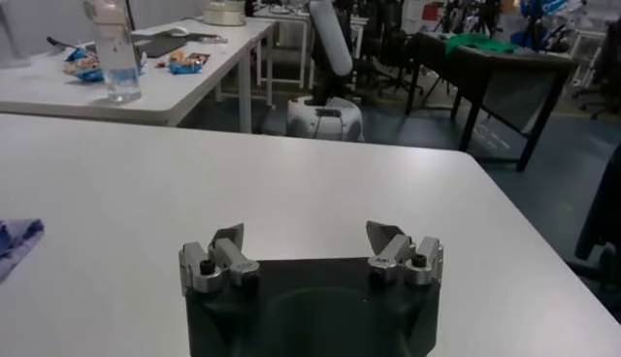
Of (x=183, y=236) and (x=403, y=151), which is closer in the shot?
(x=183, y=236)

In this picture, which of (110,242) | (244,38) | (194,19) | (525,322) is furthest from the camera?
(194,19)

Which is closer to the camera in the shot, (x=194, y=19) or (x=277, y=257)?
(x=277, y=257)

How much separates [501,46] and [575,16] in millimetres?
5453

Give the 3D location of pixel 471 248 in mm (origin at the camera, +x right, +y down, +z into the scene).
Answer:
(184, 78, 376)

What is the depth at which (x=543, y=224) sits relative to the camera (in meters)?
1.81

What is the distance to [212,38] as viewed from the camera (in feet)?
4.95

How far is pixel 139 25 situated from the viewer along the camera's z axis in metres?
2.86

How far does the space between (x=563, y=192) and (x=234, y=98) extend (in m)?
2.87

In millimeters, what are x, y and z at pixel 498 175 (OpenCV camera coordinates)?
(1305, -50, 2266)

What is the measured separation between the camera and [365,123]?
2915mm

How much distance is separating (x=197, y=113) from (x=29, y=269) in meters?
2.75

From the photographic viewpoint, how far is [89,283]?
0.977 ft

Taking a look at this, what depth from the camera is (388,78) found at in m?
3.84

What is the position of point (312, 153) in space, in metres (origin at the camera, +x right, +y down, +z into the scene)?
(-0.002, -0.049, 0.553)

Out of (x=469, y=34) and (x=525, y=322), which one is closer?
(x=525, y=322)

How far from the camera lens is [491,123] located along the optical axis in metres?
3.10

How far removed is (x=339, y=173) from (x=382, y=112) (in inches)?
113.68

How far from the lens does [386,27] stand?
3.52m

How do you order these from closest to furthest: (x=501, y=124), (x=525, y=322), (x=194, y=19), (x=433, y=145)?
(x=525, y=322), (x=194, y=19), (x=433, y=145), (x=501, y=124)

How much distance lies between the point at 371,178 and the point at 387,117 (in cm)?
272.5

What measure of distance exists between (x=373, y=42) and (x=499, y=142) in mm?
1765

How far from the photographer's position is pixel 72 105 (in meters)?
0.67
